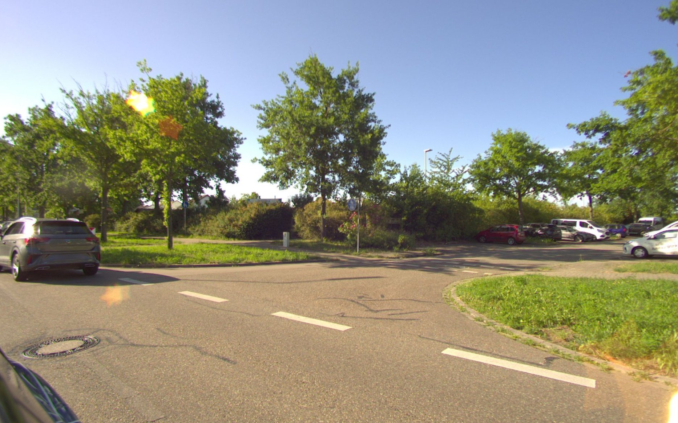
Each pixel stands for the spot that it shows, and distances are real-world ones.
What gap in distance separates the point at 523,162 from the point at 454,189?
5.51 meters

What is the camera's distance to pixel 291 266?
43.3 feet

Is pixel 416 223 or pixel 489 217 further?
pixel 489 217

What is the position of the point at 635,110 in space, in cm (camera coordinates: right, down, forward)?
(1151, -382, 1436)

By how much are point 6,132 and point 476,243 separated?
4470cm

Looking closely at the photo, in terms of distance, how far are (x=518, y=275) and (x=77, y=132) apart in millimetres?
22929

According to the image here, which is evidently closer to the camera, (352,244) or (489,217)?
(352,244)

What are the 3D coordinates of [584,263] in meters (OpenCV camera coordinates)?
(9.91, 2.04, 14.86)

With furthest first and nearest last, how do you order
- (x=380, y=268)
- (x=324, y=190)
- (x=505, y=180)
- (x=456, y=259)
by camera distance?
1. (x=505, y=180)
2. (x=324, y=190)
3. (x=456, y=259)
4. (x=380, y=268)

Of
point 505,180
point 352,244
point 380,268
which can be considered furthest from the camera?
point 505,180

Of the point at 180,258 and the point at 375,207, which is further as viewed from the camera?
the point at 375,207

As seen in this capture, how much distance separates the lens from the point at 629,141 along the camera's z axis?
12.7m

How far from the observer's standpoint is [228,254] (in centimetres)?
1516

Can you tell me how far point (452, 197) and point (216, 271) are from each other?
76.2ft

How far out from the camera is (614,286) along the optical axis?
8.63m

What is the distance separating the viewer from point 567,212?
143ft

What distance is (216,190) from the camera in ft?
113

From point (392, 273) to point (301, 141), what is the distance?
916cm

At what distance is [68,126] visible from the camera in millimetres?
20533

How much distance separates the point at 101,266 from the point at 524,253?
801 inches

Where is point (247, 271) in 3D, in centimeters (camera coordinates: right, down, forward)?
(-297, 189, 1171)

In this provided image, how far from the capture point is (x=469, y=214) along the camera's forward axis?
31.0m

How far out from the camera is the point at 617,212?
5189 centimetres
